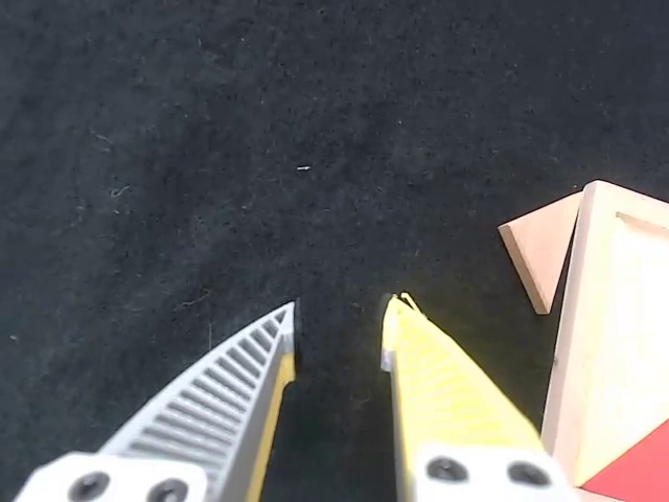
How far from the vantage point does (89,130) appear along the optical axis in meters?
0.151

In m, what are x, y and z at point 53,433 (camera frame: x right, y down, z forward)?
(-0.077, 0.054, 0.136)

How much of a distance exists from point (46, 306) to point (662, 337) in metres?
0.209

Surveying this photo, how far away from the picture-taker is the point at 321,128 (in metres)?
0.165

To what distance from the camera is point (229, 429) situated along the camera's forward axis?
0.281 feet

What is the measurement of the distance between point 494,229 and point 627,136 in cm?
7.1

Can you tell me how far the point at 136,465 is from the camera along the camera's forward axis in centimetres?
7.2

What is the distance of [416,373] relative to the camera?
102mm

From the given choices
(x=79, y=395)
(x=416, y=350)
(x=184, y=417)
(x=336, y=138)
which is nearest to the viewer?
(x=184, y=417)

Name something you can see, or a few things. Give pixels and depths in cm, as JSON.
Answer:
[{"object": "tan triangle", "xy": [532, 252], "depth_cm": 16.7}]

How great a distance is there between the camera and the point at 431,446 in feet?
0.257

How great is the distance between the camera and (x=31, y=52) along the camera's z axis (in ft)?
0.501

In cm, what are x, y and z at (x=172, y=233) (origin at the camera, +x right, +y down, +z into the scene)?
(-4.7, -0.4, 15.1)

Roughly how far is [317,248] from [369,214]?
0.022 metres

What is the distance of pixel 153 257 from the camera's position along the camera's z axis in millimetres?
148

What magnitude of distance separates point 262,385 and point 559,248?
123 millimetres

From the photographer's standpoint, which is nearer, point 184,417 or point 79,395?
point 184,417

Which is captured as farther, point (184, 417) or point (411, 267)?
point (411, 267)
